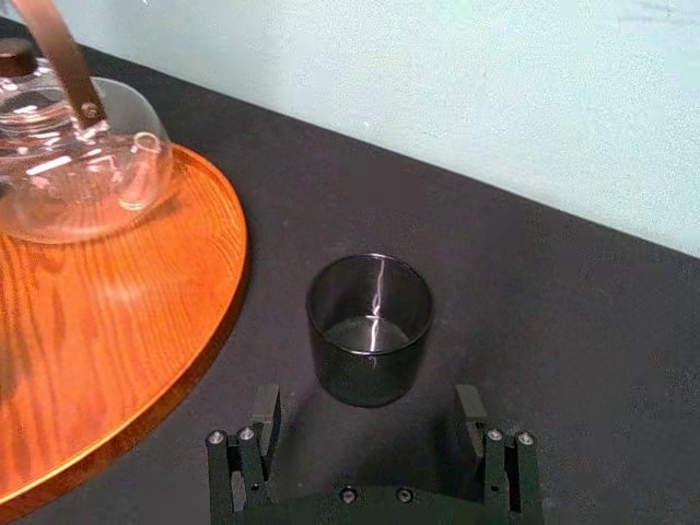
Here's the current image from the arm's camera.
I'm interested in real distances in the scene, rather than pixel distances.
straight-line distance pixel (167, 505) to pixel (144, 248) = 18.3 centimeters
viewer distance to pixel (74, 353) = 25.7 centimeters
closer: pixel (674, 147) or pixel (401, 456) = pixel (401, 456)
